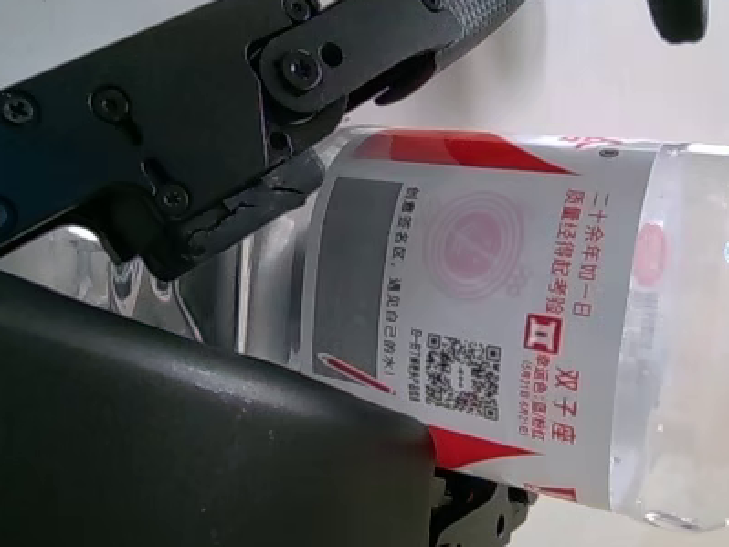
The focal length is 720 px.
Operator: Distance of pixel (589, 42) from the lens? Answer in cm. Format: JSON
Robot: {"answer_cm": 28.8}
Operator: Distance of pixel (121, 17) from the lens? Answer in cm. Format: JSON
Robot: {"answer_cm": 15.1}
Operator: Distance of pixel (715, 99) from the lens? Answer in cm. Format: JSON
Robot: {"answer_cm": 40.7}
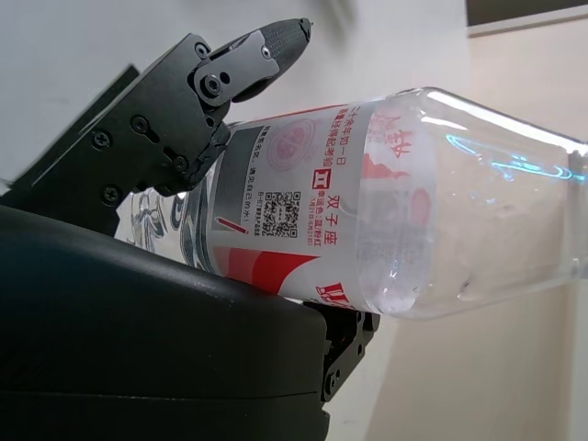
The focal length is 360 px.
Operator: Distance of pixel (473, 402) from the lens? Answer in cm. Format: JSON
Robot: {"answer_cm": 66.7}
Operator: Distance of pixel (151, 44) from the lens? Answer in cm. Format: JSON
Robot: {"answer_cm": 21.3}
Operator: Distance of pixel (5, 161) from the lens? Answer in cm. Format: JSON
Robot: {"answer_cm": 16.4}
